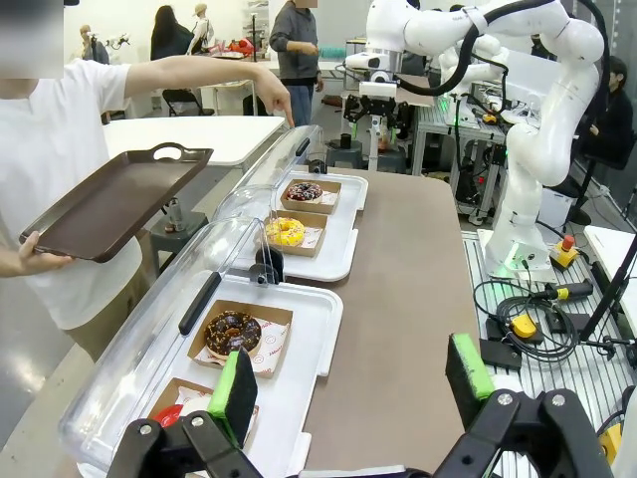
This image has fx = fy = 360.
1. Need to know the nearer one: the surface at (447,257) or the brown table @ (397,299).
brown table @ (397,299)
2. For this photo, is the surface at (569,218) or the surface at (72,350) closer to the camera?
surface at (72,350)
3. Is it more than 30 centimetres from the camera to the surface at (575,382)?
yes
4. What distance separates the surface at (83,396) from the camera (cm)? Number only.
30.4
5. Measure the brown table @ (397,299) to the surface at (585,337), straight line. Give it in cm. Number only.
44.6
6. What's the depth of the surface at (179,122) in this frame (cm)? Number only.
171.0
